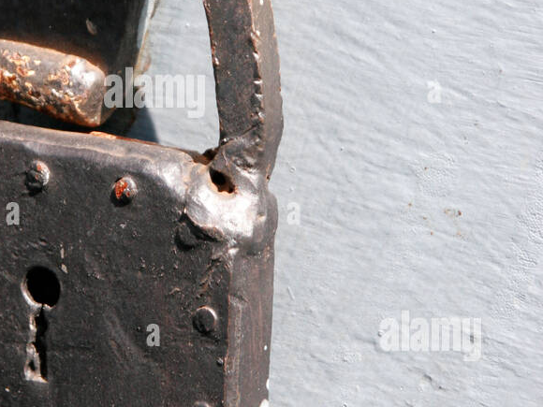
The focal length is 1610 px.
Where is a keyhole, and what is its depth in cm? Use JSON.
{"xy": [39, 319], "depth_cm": 30.3}
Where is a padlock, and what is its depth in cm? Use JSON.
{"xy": [72, 269], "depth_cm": 29.6}
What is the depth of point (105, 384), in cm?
29.6
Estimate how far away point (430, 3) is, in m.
0.304
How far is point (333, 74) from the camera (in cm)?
31.1
